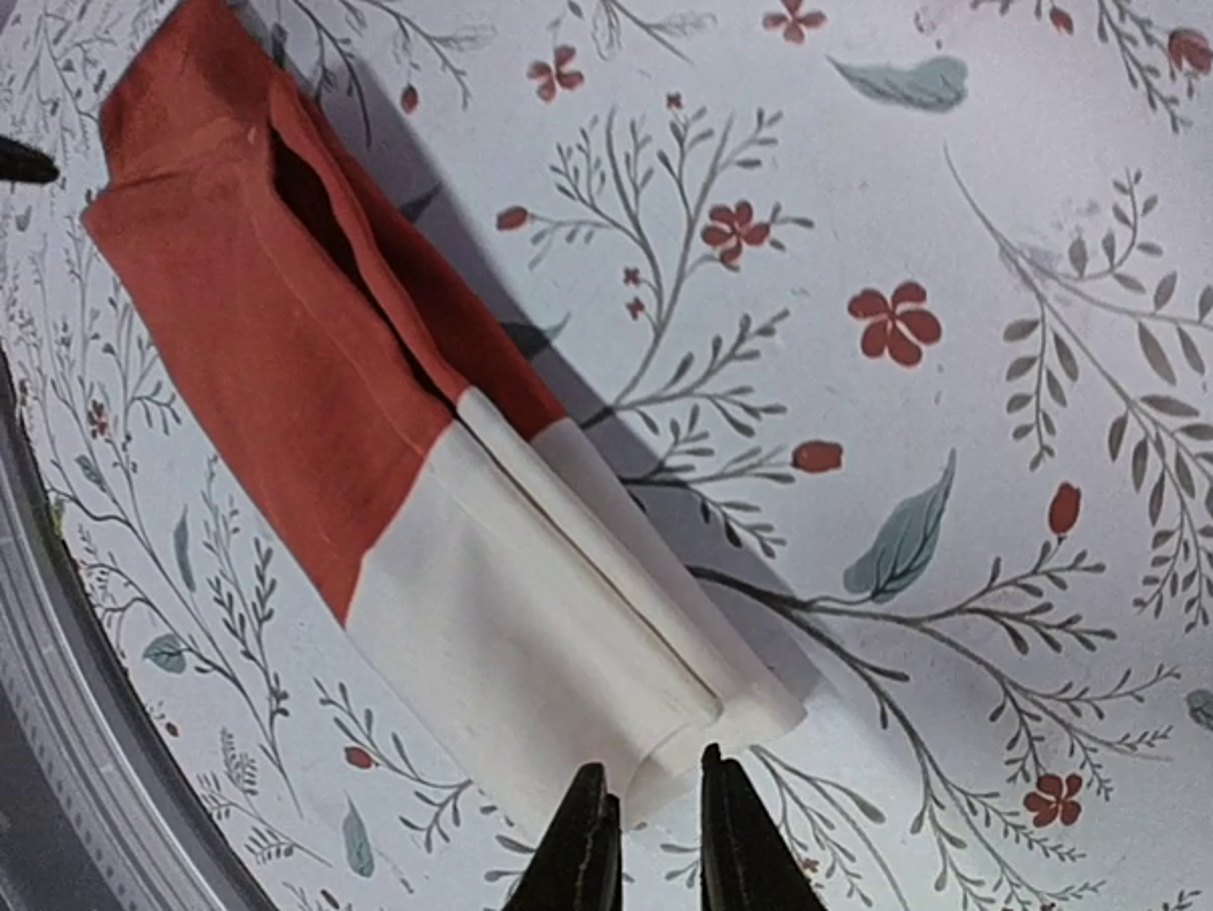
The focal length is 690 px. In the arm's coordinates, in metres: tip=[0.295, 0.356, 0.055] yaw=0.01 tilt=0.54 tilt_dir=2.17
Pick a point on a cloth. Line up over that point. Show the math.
Cloth: pixel (360, 390)
Where the gripper would land: (710, 711)
Offset right in the picture ≈ -0.073 m
Offset up in the picture ≈ 0.064 m
Picture right, in the arm's axes = (cos(yaw), sin(yaw)) = (cos(0.01), sin(0.01)) = (1.000, 0.010)
Picture up, in the arm's axes = (-sin(yaw), cos(yaw)) = (-0.010, 1.000)
Move = offset right × picture right + offset up × picture up = -0.073 × (1.000, 0.010) + 0.064 × (-0.010, 1.000) = (-0.074, 0.063) m
New position = tip + move = (0.295, 0.356) + (-0.074, 0.063) = (0.221, 0.419) m
Length of the move = √((-0.074)² + 0.063²) = 0.097 m
Lined up before moving (within 0.02 m)? 0.097 ≥ 0.02, so no
